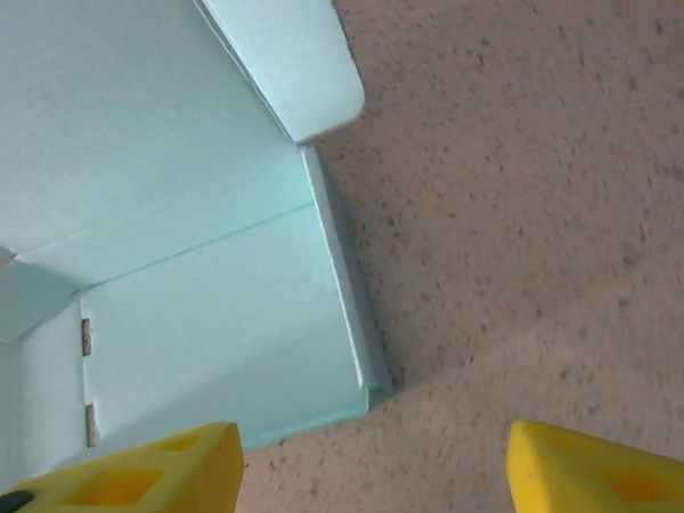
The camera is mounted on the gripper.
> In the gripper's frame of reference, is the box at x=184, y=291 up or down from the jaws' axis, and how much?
Shift 3.3 centimetres down.
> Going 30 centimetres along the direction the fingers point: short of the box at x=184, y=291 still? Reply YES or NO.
NO
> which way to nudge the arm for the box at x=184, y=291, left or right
The box at x=184, y=291? left.
